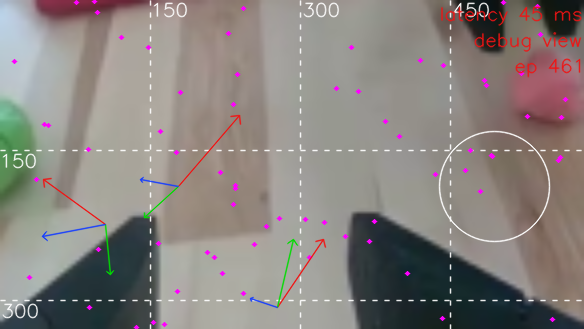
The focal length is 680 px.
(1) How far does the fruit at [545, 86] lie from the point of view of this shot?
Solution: 11.1 in
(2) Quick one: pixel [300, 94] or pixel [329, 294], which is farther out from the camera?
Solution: Pixel [300, 94]
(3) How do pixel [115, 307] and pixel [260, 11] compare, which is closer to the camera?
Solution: Pixel [115, 307]
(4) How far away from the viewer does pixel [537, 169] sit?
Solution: 10.9 in
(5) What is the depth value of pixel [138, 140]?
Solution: 12.5 in
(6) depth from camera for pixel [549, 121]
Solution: 11.5 in
